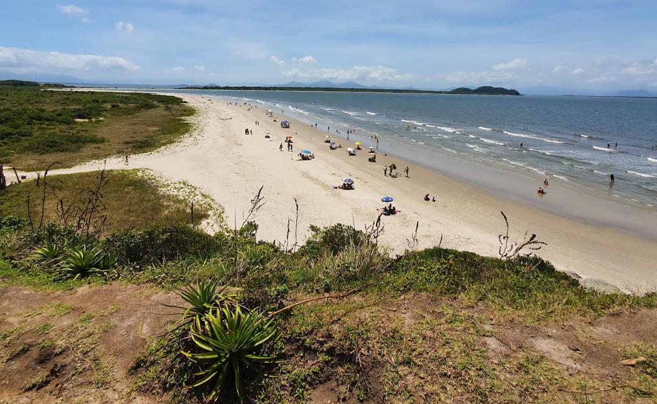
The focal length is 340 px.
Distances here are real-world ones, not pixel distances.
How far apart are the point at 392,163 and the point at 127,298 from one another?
30066 millimetres

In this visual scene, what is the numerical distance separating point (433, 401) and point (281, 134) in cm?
5134

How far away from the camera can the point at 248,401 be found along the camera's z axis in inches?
190

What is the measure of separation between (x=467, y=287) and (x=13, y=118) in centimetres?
5691

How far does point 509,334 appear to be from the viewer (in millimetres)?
5657

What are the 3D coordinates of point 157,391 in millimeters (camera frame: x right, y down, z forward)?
(-2393, 2680, 5083)

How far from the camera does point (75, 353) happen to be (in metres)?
5.58

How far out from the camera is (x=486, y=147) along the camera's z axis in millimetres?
46580

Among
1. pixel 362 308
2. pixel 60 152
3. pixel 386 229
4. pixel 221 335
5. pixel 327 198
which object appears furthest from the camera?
pixel 60 152

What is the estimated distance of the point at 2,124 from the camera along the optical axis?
41.0 m

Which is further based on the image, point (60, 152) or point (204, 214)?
point (60, 152)

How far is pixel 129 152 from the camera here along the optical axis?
33663 millimetres

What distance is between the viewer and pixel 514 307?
6418 mm

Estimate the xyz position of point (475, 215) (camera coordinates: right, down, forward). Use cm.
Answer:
(993, 89, 2214)

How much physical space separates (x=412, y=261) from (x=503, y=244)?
10.7 m

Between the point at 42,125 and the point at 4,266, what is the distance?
45.6 m

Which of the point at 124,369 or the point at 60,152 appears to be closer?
the point at 124,369

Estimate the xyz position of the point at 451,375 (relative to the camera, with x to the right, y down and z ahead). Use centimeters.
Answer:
(181, 250, 489)

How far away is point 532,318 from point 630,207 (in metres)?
25.5

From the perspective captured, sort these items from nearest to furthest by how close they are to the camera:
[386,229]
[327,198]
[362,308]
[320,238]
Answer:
[362,308], [320,238], [386,229], [327,198]

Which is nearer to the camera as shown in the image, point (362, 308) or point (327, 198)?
point (362, 308)

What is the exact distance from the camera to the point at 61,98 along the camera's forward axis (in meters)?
83.0

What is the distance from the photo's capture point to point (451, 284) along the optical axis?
7.29 meters
